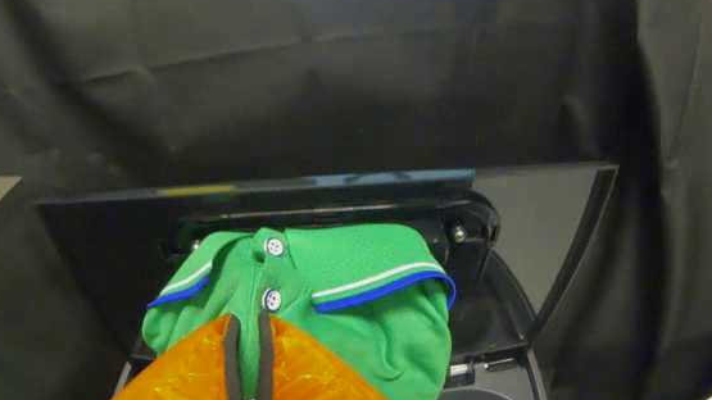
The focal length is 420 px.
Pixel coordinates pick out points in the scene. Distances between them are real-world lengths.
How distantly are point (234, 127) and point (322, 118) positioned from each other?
169 millimetres

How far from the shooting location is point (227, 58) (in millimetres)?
683

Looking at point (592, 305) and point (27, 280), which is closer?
point (27, 280)

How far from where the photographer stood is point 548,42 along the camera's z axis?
74.3 cm

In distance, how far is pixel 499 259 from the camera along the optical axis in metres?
0.263

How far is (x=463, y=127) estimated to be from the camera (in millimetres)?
807

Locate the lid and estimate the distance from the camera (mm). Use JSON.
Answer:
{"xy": [544, 239], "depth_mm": 257}

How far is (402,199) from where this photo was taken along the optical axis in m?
0.223

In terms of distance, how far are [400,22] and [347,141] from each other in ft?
0.899

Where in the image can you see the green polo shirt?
(385, 328)

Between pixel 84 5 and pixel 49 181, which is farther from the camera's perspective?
pixel 49 181

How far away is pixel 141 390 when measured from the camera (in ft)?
0.286

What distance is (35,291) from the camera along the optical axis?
0.802ft

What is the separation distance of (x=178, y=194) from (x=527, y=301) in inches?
10.34

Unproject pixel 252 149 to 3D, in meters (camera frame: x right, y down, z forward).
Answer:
(-0.198, -0.111, 0.783)

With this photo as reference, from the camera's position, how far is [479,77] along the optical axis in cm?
75.4

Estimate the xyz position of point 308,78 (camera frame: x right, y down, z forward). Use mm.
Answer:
(-80, -247, 717)

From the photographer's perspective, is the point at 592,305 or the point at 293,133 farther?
the point at 592,305

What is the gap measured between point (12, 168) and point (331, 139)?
73.1 cm
